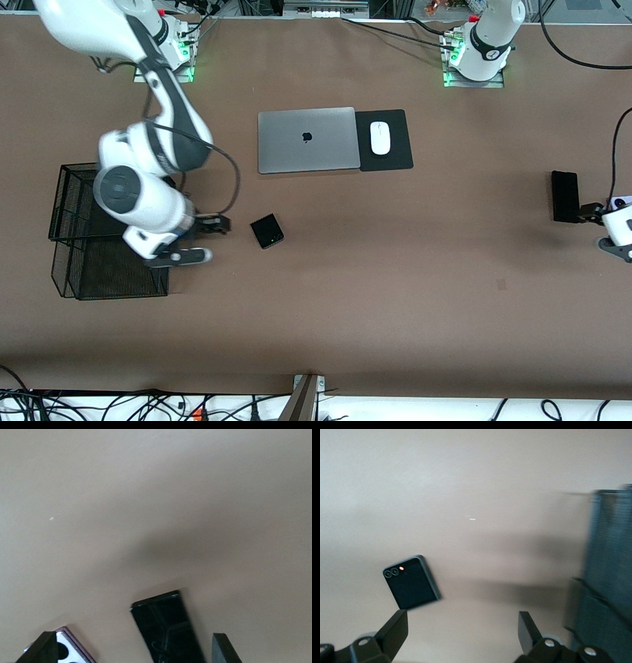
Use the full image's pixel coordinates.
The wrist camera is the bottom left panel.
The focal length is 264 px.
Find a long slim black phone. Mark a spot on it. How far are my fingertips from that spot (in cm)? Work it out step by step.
Where the fingertips would meet: at (135, 638), depth ≈ 16.4 cm
Long slim black phone: at (172, 641), depth ≈ 35.6 cm
Forward = object depth − fingertip depth = 35.6 − 16.4 = 19.2 cm
Right of the fingertips ≈ 3.7 cm
Down from the fingertips ≈ 7.7 cm
Total distance = √(forward² + right² + down²) = √(19.2² + 3.7² + 7.7²) = 21.0 cm
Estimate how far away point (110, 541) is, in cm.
32.7
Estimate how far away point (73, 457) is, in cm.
29.7
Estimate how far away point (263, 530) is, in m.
0.307
